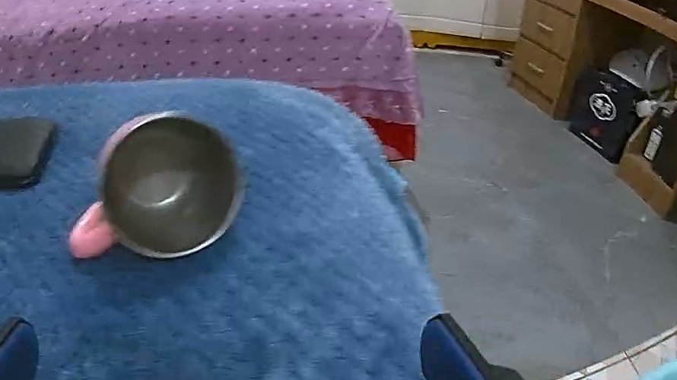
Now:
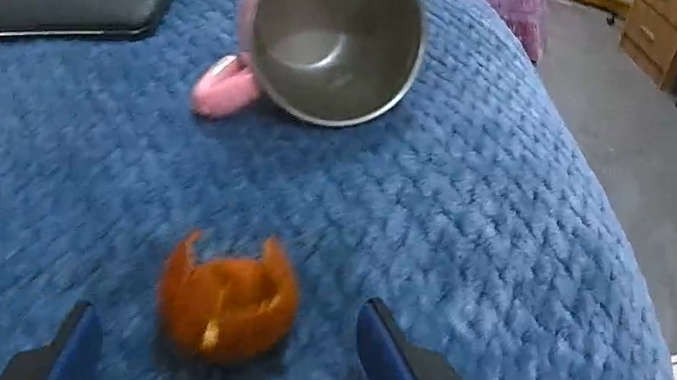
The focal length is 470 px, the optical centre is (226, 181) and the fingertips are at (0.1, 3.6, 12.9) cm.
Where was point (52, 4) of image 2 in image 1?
out of view
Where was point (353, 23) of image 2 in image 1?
[188, 167]
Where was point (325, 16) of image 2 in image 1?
[167, 163]
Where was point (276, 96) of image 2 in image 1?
[126, 241]
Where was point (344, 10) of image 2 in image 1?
[180, 158]
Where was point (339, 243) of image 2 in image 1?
[177, 348]
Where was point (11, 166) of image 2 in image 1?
out of view
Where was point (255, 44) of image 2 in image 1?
[107, 201]
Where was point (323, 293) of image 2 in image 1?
out of view
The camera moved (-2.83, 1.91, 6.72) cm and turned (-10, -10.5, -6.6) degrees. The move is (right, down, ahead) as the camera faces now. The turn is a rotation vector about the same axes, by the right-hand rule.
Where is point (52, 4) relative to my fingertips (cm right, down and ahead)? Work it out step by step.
Same point in image 1: out of view, so can't triangulate
Estimated depth ≈ 28.6 cm
Right of the camera ≈ -11.7 cm
Down from the camera ≈ -11.9 cm
Offset = (right, down, depth) − fingertips = (-11.7, -11.9, 28.6) − (0.1, 3.6, 12.9) = (-11.8, -15.5, 15.7) cm
Between the fingers? no
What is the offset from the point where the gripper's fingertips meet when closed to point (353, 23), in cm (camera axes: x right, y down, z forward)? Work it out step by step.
Same point in image 1: (188, 167)
Lens distortion: too large to triangulate
Estimated depth ≈ 21.3 cm
Right of the camera ≈ 6.2 cm
Down from the camera ≈ -7.7 cm
Offset = (right, down, depth) − fingertips = (6.2, -7.7, 21.3) − (0.1, 3.6, 12.9) = (6.1, -11.3, 8.4) cm
Between the fingers? no
